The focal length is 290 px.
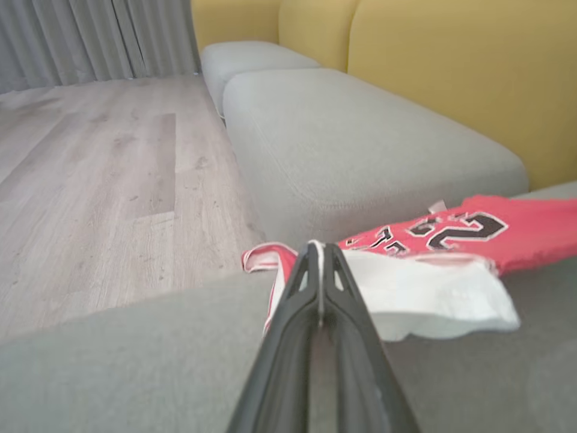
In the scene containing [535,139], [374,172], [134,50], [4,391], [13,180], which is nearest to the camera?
[4,391]

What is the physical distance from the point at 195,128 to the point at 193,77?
1.435 metres

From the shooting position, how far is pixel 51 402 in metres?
0.229

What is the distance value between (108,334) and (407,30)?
1.179 metres

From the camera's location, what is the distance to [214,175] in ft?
4.261

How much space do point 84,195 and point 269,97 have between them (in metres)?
0.831

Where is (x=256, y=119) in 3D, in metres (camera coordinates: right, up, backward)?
(-0.088, 0.272, -0.852)

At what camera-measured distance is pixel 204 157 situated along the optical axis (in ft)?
4.767

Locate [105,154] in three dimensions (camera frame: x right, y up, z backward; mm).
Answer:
(-891, 300, -1531)

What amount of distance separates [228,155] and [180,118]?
27.98 inches

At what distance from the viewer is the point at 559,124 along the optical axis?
1.870 feet

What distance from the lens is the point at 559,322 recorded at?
228mm

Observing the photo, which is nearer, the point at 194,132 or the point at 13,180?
the point at 13,180

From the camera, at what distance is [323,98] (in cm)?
89.8

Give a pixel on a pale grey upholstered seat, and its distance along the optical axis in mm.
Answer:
[356,139], 638 mm

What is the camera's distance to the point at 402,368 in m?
0.214

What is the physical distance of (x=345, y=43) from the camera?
140.9 centimetres

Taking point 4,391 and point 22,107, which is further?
point 22,107
